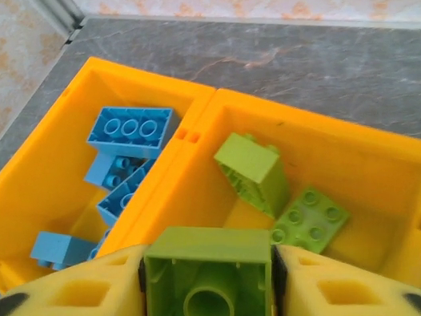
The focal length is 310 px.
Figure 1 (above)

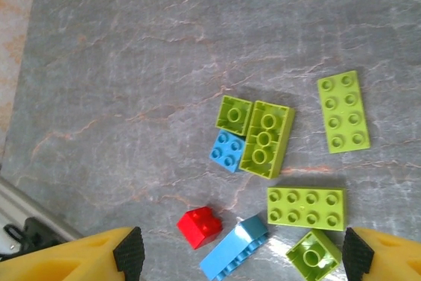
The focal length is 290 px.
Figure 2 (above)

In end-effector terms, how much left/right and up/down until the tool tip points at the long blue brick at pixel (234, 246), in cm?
0.7 cm left, 13.0 cm down
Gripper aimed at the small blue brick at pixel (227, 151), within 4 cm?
No
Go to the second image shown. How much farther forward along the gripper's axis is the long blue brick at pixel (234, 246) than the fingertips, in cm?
Approx. 11.5 cm
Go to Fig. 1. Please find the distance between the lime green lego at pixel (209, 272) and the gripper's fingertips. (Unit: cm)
Approx. 1.4 cm
